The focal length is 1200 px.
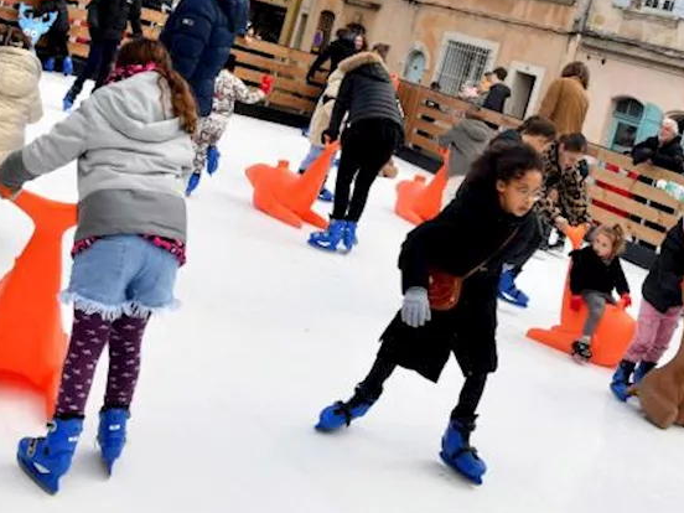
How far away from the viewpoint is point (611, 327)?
8033 millimetres

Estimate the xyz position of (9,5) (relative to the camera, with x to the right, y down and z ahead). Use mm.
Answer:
(-5090, -3880, 19027)

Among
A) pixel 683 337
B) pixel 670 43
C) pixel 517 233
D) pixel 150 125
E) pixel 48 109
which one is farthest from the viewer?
pixel 670 43

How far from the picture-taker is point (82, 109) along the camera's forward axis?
4.20 metres

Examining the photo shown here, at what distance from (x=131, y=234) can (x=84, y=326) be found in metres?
0.34

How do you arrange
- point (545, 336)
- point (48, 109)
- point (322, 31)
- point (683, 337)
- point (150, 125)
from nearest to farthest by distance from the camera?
1. point (150, 125)
2. point (683, 337)
3. point (545, 336)
4. point (48, 109)
5. point (322, 31)

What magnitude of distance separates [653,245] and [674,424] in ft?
25.1

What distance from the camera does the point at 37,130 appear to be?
480 inches

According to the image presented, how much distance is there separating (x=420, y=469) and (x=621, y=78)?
17.8 metres

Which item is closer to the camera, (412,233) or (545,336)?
(412,233)

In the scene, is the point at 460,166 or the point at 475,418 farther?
the point at 460,166

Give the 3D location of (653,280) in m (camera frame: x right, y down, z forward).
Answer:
(1.87, 0.15, 7.06)

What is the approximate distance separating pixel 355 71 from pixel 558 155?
6.03ft

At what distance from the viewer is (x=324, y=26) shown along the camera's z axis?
1213 inches

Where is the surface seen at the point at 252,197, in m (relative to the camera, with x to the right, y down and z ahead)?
(-0.80, -0.53, 10.97)

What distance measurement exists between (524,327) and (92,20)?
700 cm

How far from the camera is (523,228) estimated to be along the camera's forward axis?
5.19m

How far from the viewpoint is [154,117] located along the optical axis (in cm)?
422

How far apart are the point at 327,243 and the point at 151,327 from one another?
3386 millimetres

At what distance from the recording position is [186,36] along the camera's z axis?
7.52 meters

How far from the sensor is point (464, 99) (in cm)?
1812

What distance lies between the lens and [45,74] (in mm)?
18278

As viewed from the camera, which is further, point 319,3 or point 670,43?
point 319,3
